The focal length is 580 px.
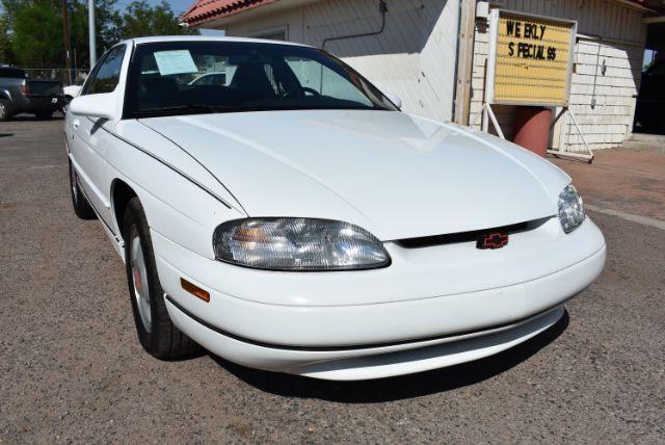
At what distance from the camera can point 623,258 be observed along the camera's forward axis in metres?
4.19

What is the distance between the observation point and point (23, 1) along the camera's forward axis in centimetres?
6350

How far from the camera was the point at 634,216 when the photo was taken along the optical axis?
17.8ft

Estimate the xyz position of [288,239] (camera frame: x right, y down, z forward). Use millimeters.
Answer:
(-143, 56, 1875)

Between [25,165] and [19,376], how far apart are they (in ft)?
22.2

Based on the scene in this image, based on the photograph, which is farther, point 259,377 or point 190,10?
point 190,10

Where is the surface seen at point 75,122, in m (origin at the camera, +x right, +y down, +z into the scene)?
(-1.88, -0.73, 4.23)

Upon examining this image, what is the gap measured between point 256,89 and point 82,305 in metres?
1.53

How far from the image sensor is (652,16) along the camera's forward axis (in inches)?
424

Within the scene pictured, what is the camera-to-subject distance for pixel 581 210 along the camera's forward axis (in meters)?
2.52

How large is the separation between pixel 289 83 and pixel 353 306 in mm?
2042

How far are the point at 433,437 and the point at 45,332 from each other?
77.6 inches

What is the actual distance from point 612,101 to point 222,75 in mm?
9590

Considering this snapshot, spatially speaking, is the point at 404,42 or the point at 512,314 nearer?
the point at 512,314

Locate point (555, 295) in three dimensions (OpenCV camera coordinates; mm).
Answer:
(832, 273, 2160)

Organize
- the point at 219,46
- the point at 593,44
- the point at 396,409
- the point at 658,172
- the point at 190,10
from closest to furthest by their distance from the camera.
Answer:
the point at 396,409
the point at 219,46
the point at 658,172
the point at 593,44
the point at 190,10

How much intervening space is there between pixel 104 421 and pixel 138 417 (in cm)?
12

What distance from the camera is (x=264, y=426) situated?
211 centimetres

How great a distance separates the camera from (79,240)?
4.44m

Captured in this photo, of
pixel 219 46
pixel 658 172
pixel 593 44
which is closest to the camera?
pixel 219 46

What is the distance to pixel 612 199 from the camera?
6.28 metres

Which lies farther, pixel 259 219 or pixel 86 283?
pixel 86 283

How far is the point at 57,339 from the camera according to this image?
279 centimetres
